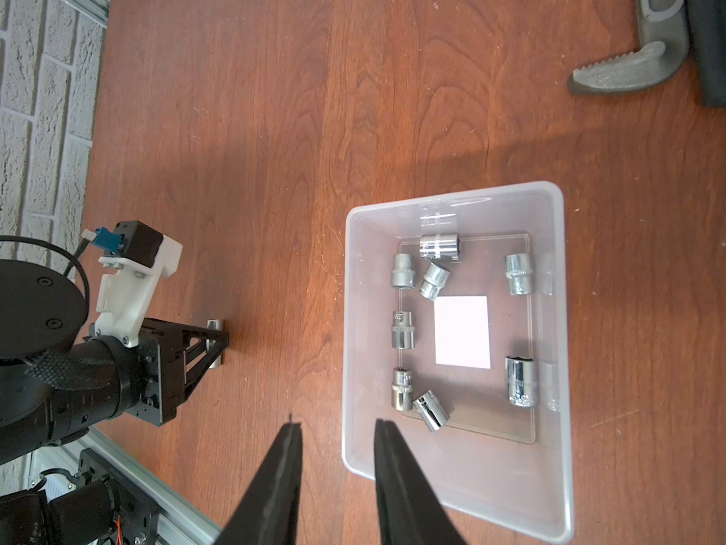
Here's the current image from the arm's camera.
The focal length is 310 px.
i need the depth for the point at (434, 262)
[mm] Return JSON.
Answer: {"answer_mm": 232}
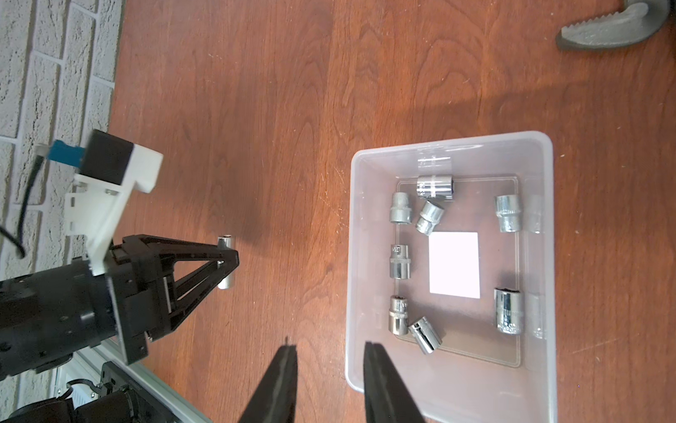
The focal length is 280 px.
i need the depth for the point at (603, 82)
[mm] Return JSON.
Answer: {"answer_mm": 185}
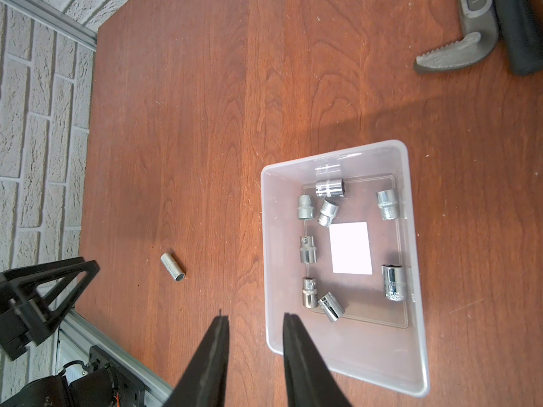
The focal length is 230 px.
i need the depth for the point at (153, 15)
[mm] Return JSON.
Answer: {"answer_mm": 443}
